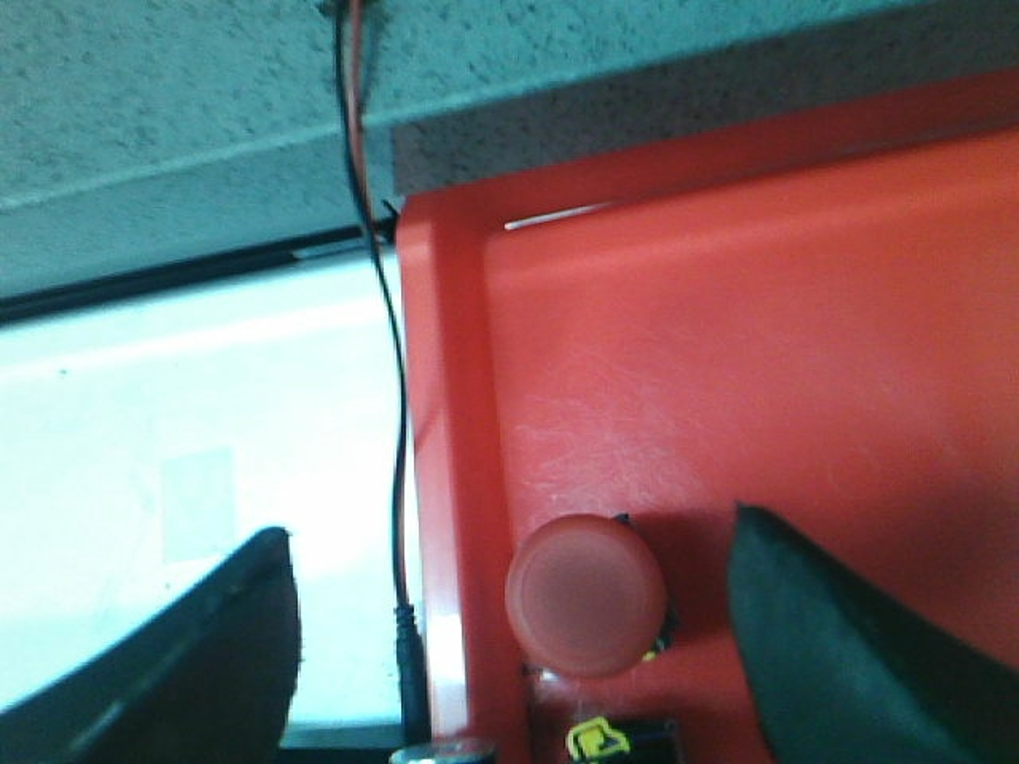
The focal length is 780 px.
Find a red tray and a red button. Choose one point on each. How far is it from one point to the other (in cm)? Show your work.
Red tray: pixel (765, 335), depth ≈ 26.4 cm
Red button: pixel (583, 592), depth ≈ 18.7 cm
Difference across the image ≈ 9.4 cm
Depth difference = 26.4 - 18.7 = 7.7 cm
Straight-line distance = √(difference across the image² + depth difference²) = √(9.4² + 7.7²) = 12.2 cm
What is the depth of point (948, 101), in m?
0.236
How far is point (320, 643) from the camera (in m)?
0.278
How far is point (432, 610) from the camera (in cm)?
23.9
